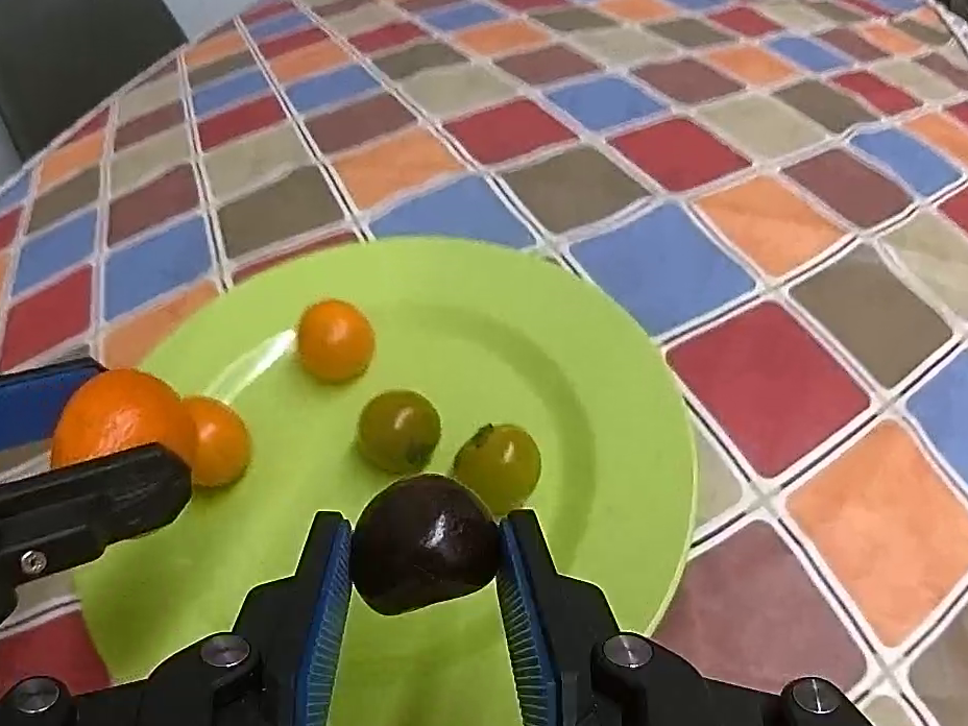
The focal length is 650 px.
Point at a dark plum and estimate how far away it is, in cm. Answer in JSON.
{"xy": [428, 542], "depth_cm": 11.3}
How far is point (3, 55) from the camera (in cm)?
77.9
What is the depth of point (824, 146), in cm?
33.3
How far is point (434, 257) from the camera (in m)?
0.277
